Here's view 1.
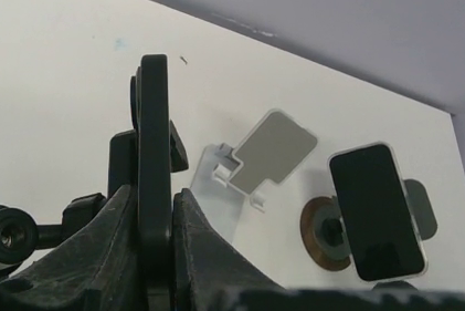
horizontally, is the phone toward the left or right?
Right.
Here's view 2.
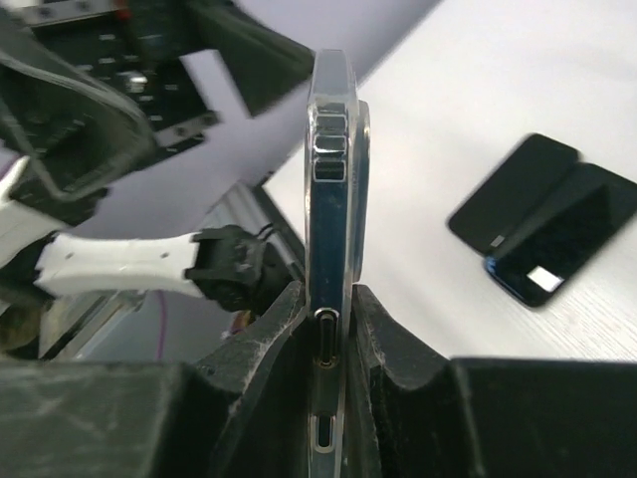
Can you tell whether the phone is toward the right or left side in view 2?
Right.
